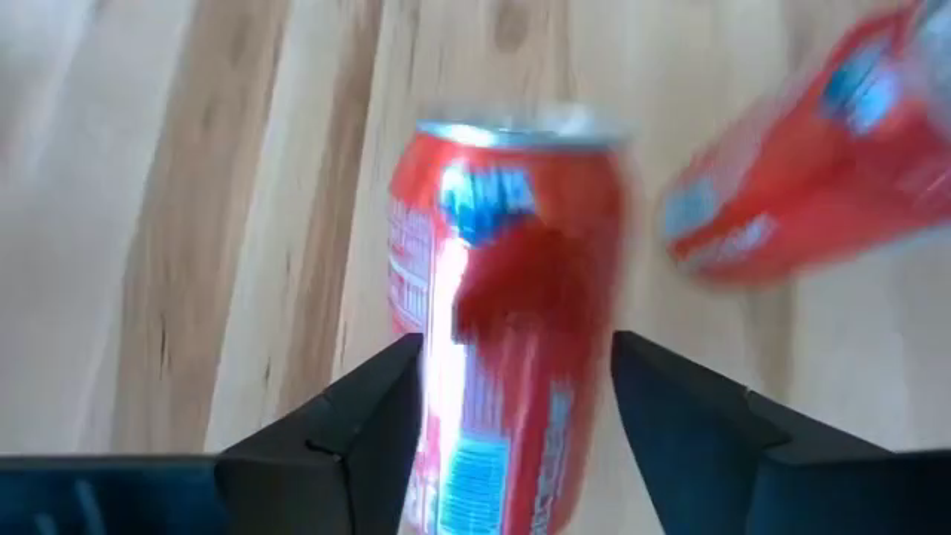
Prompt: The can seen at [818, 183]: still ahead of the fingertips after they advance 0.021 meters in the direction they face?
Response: Yes.

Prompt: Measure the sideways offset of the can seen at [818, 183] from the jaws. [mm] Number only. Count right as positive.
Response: 87

